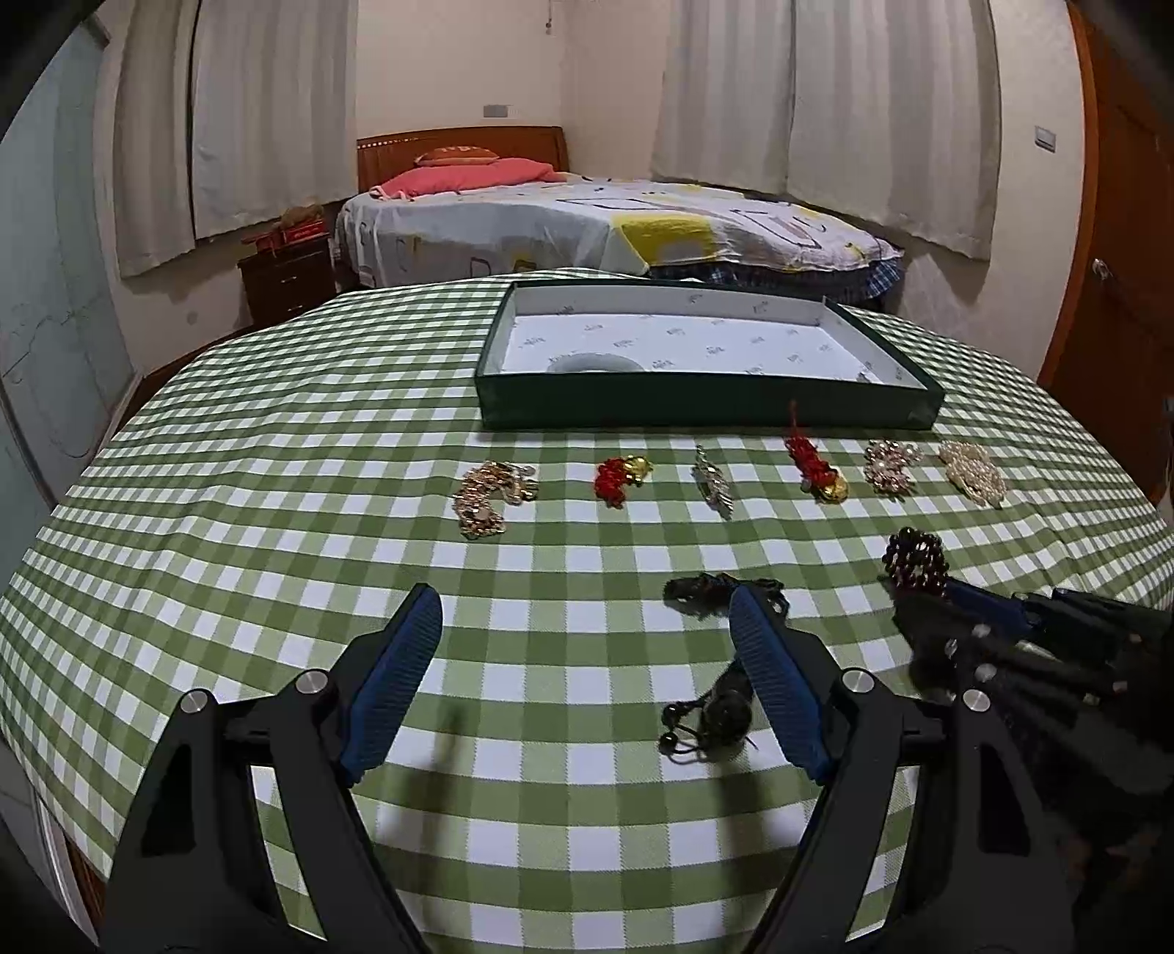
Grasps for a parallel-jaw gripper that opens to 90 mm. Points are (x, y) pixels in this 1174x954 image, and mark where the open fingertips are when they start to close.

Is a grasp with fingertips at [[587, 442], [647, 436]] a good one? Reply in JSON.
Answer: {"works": false, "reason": "misses"}

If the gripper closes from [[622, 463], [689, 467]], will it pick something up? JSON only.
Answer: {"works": false, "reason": "misses"}

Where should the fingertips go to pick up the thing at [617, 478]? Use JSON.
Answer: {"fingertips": [[575, 487], [647, 487]]}

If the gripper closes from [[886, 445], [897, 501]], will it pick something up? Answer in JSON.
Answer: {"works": true}

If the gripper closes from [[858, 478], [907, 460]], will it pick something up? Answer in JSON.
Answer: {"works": false, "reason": "slips"}

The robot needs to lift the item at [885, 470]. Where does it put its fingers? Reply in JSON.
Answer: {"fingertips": [[866, 443], [911, 500]]}

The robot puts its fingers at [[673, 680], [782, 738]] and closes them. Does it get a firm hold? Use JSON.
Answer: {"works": true}

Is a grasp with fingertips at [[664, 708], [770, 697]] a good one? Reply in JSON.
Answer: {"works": true}

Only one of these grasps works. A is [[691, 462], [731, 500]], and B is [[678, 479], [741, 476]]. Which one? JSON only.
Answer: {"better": "B", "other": "slips"}

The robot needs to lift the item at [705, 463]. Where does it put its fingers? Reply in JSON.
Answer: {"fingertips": [[681, 485], [738, 476]]}

